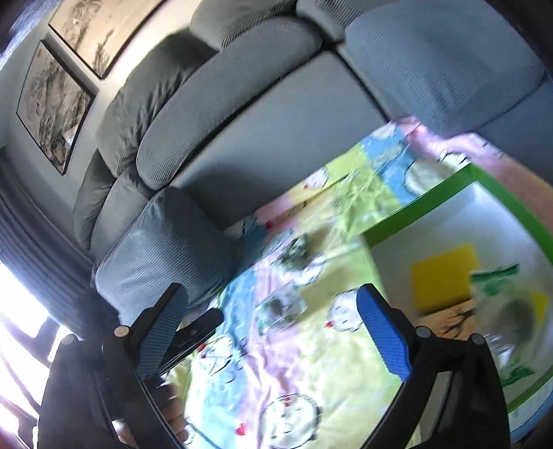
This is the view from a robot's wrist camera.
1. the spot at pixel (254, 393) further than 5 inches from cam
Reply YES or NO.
YES
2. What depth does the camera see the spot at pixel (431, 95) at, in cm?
28.4 centimetres
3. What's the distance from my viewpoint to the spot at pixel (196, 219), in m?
0.599 metres
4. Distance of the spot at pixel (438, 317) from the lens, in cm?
16.8 centimetres
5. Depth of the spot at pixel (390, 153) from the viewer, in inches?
18.4 inches
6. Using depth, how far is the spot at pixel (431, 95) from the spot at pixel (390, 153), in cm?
19.6 centimetres
